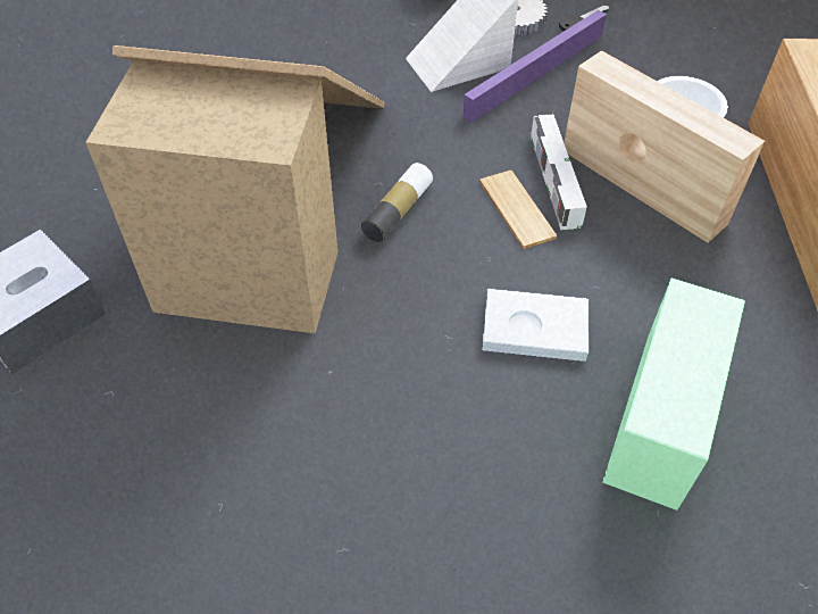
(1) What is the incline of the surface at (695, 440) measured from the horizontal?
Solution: around 0 degrees
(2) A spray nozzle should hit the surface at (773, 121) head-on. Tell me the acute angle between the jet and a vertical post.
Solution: around 90 degrees
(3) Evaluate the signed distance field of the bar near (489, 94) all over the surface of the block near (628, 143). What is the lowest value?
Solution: around 7 cm
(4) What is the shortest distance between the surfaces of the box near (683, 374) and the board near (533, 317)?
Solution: around 3 cm
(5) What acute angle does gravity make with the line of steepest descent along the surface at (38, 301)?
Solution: around 89 degrees
